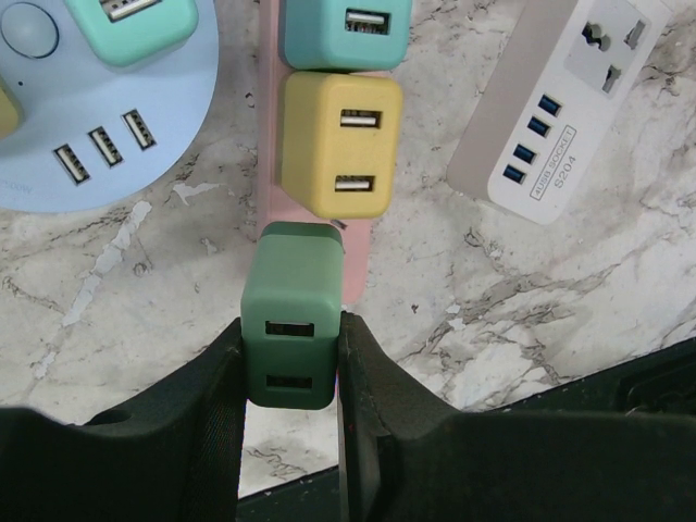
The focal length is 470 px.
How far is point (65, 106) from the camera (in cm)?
14.3
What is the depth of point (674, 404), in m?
0.351
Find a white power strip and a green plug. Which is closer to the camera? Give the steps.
White power strip: at (583, 40), depth ≈ 19.1 cm
Green plug: at (291, 293), depth ≈ 11.7 cm
Comparison: 11.7 < 19.1
Closer: green plug
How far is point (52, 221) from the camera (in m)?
0.181
